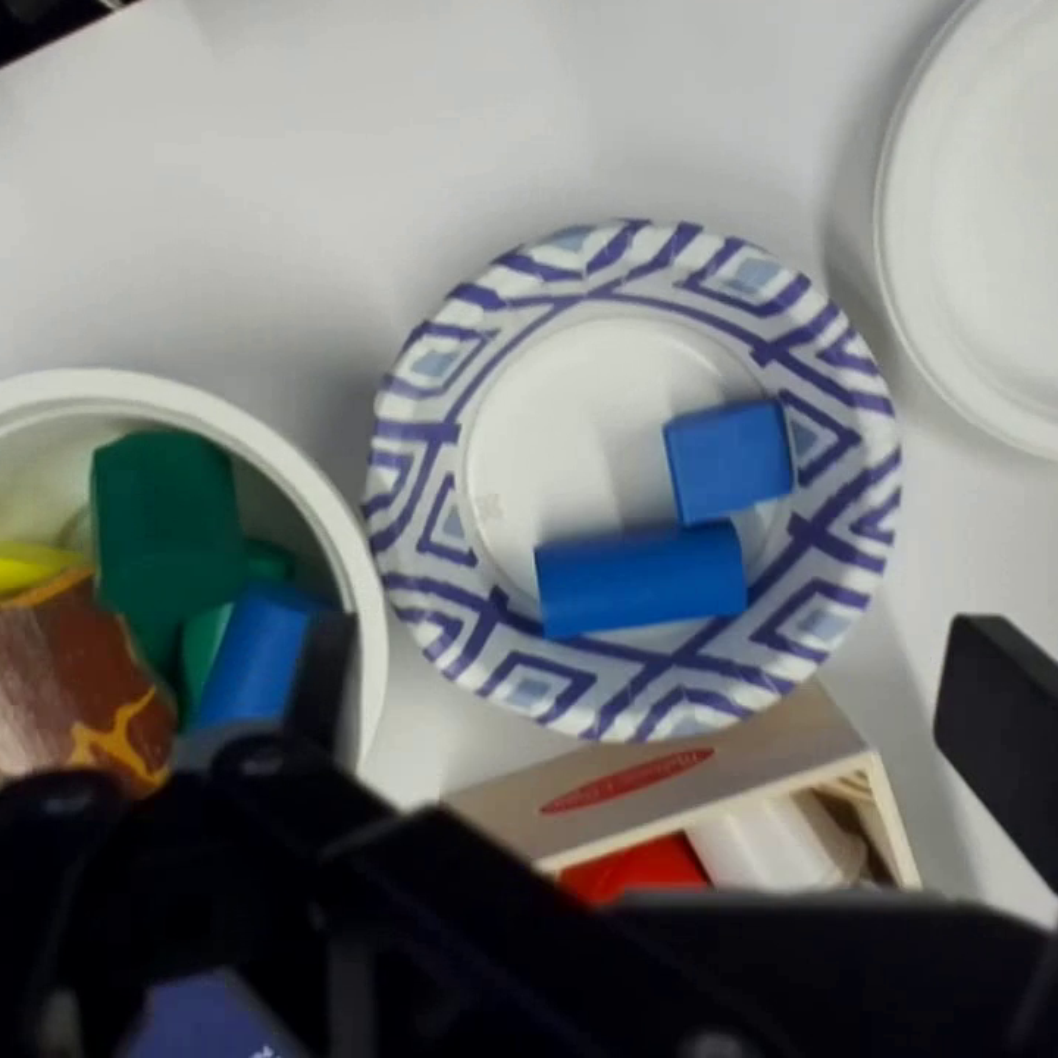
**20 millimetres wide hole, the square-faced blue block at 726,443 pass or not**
no

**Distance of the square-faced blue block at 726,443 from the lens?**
It's about 12.7 inches away.

